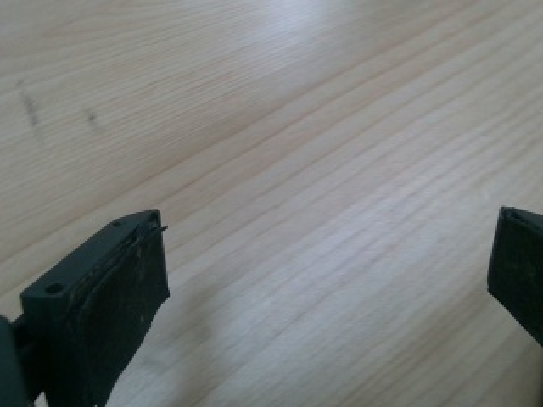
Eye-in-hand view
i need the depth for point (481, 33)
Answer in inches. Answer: About 6.9 in
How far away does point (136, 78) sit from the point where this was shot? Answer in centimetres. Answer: About 16.7 cm
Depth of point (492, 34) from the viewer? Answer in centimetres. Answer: About 17.4 cm
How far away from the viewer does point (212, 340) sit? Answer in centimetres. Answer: About 11.4 cm
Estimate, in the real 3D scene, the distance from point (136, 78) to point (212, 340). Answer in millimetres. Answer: About 119 mm
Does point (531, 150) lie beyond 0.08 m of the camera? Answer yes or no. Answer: Yes
